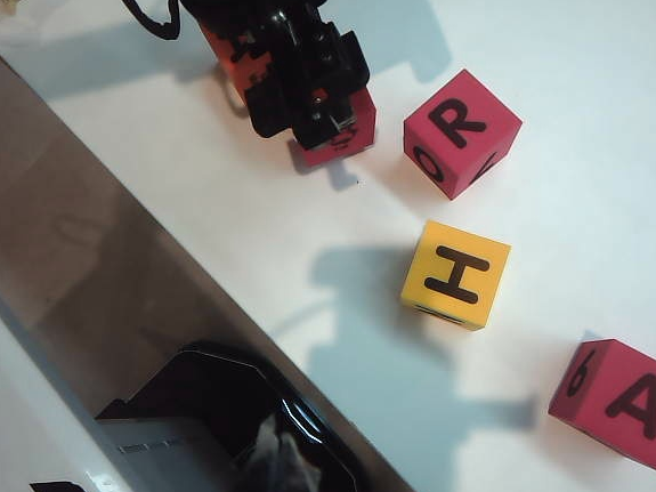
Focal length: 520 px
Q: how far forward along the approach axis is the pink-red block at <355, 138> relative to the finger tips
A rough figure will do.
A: 27 centimetres
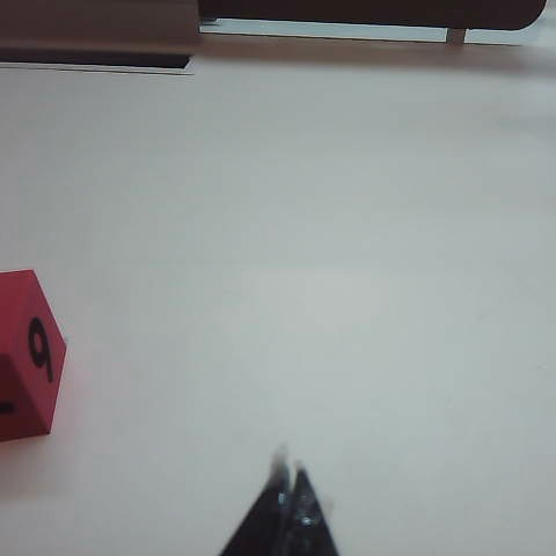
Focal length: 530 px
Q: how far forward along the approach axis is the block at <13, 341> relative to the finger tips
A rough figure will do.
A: 9 centimetres
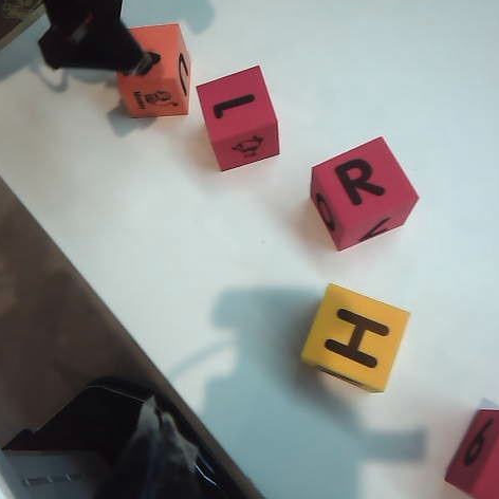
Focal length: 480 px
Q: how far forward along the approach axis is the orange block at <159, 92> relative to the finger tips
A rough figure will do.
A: 33 centimetres
